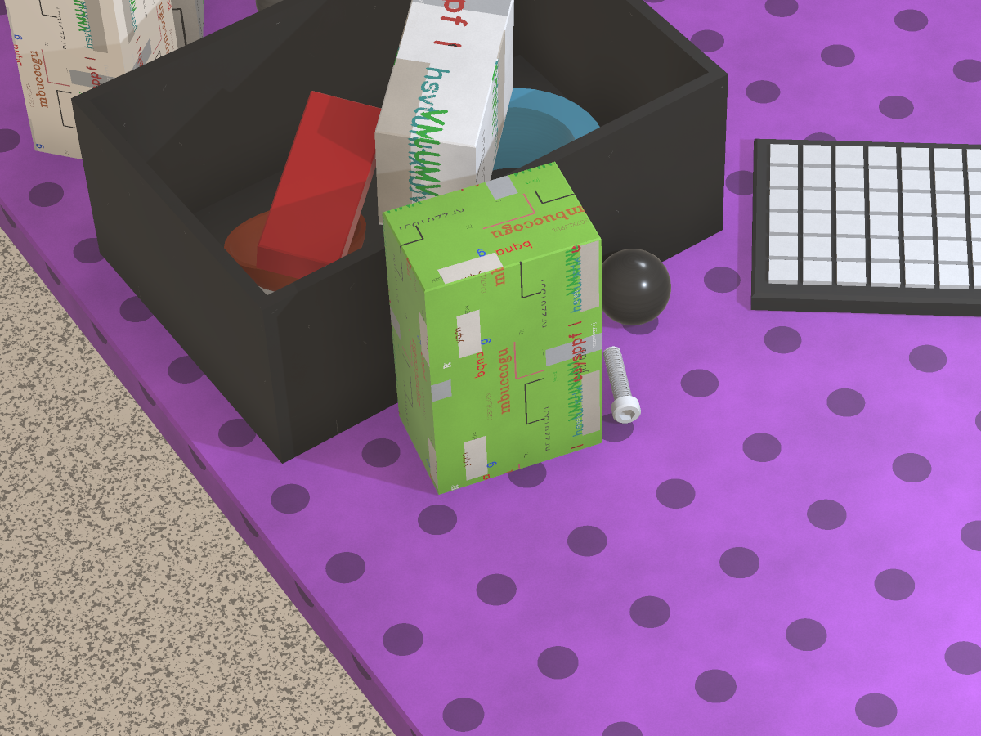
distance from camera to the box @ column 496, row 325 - 147 centimetres
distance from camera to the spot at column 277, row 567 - 153 centimetres
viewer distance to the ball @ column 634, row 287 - 159 centimetres
